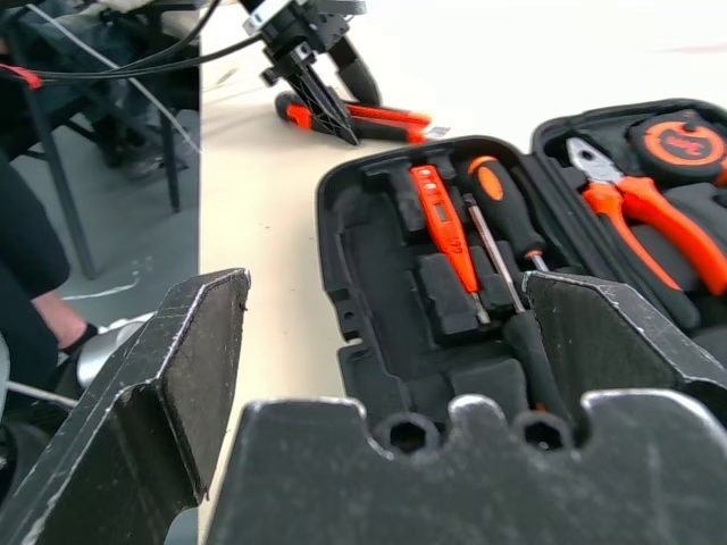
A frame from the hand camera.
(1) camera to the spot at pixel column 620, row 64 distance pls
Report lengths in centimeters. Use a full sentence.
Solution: Along the camera's viewing axis, the spot at pixel column 620, row 64 is 41.3 centimeters out.
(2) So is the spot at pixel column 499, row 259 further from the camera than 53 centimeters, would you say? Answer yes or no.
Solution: no
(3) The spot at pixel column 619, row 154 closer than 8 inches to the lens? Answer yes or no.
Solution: no
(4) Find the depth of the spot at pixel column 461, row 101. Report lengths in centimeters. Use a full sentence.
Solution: The spot at pixel column 461, row 101 has a depth from the camera of 39.5 centimeters.
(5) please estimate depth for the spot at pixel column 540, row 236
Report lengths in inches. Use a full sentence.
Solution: The estimated depth of the spot at pixel column 540, row 236 from the camera is 10.2 inches.
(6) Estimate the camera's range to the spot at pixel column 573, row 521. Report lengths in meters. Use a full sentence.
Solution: The spot at pixel column 573, row 521 sits 0.039 meters from the camera.
